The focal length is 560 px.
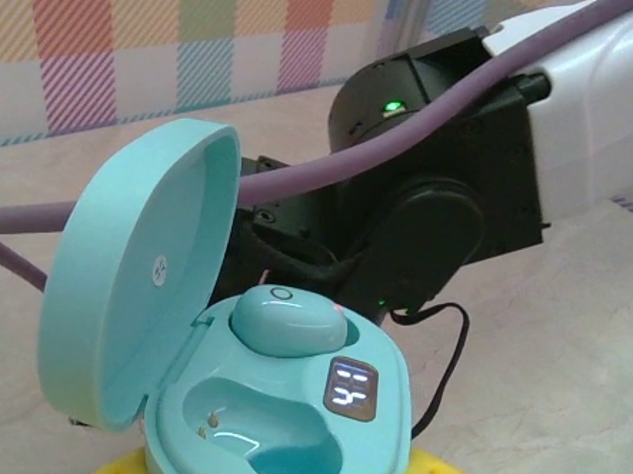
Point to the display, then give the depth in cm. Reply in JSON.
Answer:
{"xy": [352, 391], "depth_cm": 9.1}

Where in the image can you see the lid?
[132, 267]

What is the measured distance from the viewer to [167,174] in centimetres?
7.3

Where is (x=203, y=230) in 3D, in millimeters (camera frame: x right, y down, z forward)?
(-22, -1, 106)

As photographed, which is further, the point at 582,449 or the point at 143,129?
the point at 143,129

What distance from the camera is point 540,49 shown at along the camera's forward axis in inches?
7.19

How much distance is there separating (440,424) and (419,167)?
0.29 meters

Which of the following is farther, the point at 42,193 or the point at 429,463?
the point at 42,193

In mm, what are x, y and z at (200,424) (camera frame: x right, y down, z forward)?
(-17, 28, 81)

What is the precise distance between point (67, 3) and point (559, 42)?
57.6cm

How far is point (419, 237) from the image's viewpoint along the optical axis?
0.18 m

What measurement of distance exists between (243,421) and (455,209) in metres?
0.11

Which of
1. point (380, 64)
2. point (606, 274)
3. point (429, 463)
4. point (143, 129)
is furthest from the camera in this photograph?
point (143, 129)

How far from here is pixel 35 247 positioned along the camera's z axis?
482 millimetres

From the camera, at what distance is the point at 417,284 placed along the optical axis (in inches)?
7.70

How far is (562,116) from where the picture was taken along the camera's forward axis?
175mm

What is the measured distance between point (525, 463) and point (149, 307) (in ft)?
1.30

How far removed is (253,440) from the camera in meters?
0.08

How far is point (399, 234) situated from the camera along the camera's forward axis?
0.18m
